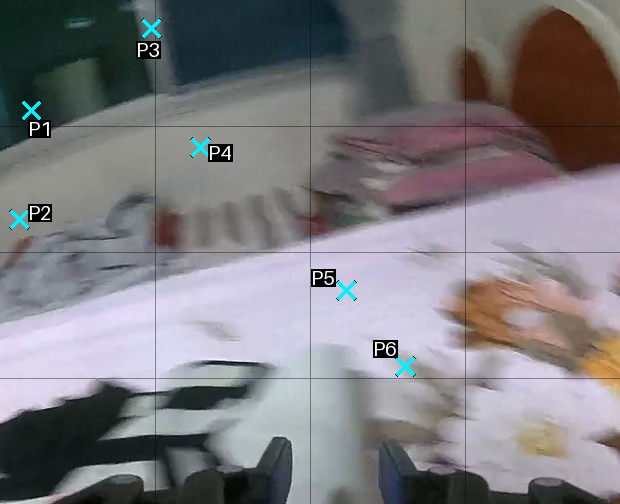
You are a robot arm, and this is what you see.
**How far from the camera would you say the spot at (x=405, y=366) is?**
0.355 m

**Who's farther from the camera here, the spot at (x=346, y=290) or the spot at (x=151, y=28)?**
The spot at (x=151, y=28)

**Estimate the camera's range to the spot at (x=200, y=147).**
1.868 m

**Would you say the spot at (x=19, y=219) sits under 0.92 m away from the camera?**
No

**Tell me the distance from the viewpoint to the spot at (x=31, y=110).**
1.711 m

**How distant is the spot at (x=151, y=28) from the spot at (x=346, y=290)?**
1.713 m

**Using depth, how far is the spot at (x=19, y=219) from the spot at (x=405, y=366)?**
1.931 m

